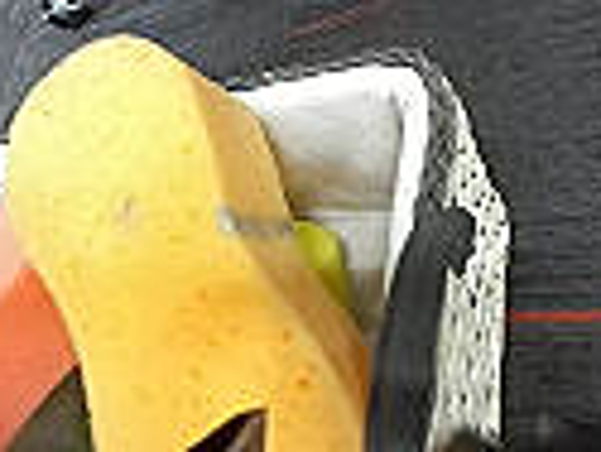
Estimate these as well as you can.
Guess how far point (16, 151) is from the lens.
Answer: The depth is 8.1 inches.
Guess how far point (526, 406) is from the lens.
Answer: The depth is 10.1 inches.
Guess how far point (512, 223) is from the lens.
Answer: The depth is 11.8 inches.
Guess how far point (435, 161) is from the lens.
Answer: The depth is 6.4 inches.
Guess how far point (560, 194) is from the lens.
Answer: The depth is 11.3 inches.
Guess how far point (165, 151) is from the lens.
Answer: The depth is 6.9 inches.
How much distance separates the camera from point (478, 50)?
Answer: Somewhere near 14.1 inches.
